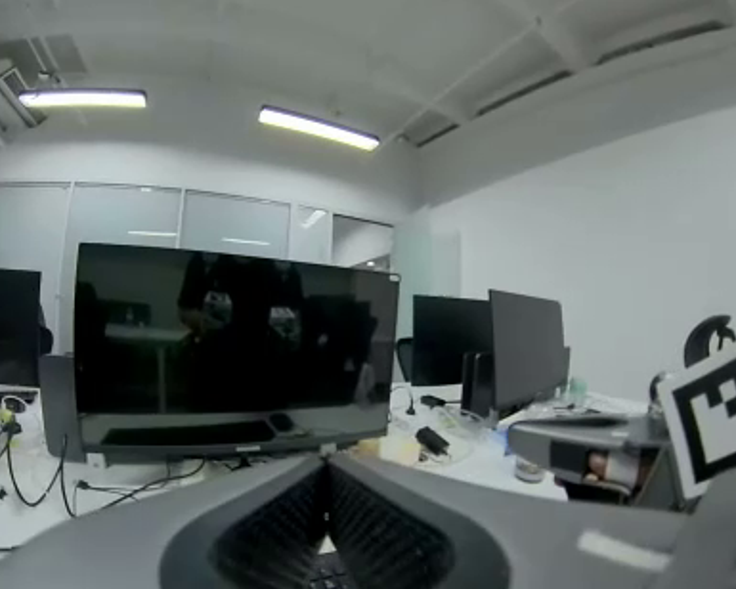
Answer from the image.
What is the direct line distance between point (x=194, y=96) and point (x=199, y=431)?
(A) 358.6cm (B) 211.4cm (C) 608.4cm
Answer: A
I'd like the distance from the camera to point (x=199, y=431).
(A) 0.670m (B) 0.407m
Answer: B
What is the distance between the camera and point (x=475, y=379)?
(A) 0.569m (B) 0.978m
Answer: B
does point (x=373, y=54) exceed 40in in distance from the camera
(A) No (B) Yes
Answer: B
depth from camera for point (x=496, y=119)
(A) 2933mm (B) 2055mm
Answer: A
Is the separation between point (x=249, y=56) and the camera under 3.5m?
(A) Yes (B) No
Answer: A
